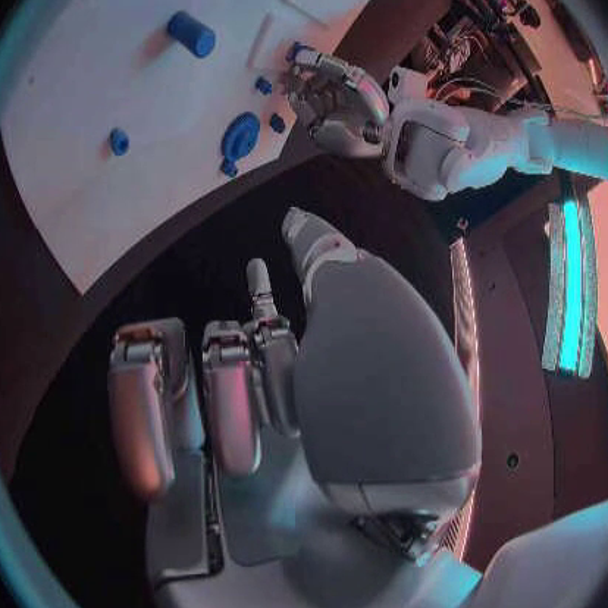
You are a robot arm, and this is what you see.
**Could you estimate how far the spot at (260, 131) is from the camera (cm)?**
Maybe 26.1 cm.

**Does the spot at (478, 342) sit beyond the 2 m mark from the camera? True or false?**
False

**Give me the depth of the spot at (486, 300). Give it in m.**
1.315 m from the camera.

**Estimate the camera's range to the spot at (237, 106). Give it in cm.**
Approximately 18.3 cm.

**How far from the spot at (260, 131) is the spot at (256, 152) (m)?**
It's about 0.039 m.

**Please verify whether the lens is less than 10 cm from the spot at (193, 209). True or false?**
False

